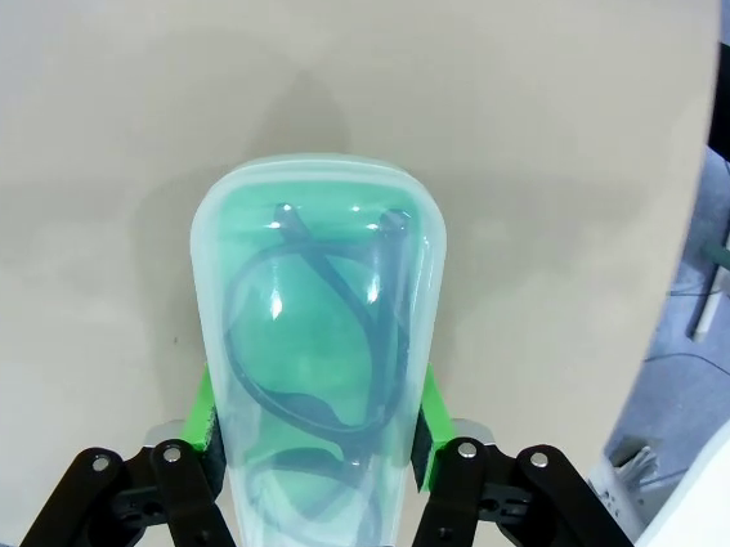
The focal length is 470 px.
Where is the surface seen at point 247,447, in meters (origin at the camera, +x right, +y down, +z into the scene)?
(-0.032, 0.048, 0.121)

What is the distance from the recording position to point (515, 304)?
6.89 inches

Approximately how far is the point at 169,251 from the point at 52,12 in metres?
0.092

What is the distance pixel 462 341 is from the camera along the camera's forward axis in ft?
0.589

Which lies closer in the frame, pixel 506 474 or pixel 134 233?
pixel 506 474

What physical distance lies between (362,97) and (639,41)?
4.12 inches

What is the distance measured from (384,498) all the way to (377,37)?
13.9cm

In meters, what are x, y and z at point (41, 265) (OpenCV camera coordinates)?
(-0.120, -0.003, 0.144)

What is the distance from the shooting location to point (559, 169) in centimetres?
15.2

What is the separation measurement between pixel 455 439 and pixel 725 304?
1863mm

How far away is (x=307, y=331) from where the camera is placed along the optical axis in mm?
113

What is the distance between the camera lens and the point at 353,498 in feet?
0.424

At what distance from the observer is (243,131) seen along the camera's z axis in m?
0.134

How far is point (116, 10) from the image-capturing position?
0.363 ft

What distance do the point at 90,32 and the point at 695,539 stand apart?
0.670 meters

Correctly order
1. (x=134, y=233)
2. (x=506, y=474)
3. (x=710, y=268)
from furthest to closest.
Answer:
1. (x=710, y=268)
2. (x=134, y=233)
3. (x=506, y=474)

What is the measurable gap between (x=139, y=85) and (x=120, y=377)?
115mm

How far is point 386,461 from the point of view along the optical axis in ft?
0.413

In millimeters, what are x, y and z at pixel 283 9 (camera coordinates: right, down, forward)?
(-23, -77, 119)

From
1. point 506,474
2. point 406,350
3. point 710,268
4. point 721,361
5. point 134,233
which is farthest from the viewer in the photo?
point 721,361

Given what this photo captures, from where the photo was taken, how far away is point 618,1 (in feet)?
0.411

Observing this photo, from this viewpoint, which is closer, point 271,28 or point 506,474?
point 506,474
